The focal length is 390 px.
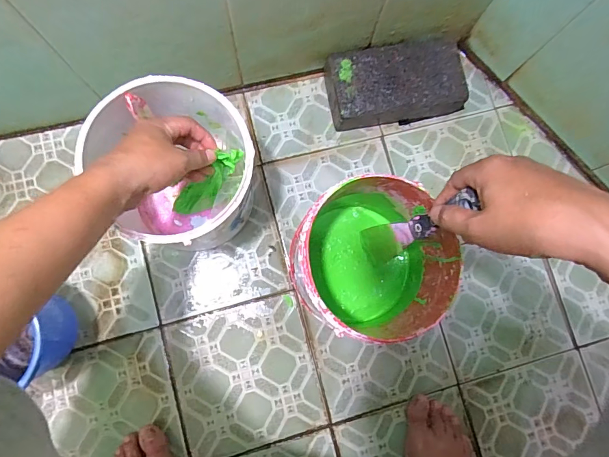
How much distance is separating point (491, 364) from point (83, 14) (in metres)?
0.713

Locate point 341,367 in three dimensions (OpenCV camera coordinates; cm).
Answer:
(5.6, 20.9, 58.7)

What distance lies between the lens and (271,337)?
1.918 ft

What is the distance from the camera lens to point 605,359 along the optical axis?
62.0 cm

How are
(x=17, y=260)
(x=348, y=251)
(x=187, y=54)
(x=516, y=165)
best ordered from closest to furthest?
1. (x=17, y=260)
2. (x=516, y=165)
3. (x=187, y=54)
4. (x=348, y=251)

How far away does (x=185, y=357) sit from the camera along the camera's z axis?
57.0 centimetres

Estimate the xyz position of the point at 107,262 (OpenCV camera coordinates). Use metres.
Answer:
(-0.294, 0.051, 0.581)

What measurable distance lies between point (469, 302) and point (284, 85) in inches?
18.22

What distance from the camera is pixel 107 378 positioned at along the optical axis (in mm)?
561

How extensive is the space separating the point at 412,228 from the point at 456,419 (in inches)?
14.11

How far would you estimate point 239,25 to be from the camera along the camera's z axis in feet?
1.603

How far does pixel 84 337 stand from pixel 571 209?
1.991 ft

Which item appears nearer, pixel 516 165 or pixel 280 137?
pixel 516 165

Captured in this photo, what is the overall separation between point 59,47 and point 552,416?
0.848m

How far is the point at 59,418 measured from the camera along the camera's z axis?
0.552 metres

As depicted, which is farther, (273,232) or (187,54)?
(273,232)

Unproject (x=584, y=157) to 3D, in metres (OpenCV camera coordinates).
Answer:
(0.464, -0.119, 0.645)

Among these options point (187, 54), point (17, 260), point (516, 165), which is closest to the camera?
point (17, 260)

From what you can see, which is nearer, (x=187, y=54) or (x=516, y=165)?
(x=516, y=165)

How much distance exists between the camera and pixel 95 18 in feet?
1.386

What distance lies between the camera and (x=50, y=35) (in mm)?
427

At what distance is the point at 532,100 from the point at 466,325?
15.23 inches

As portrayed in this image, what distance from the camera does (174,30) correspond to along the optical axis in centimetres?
46.8
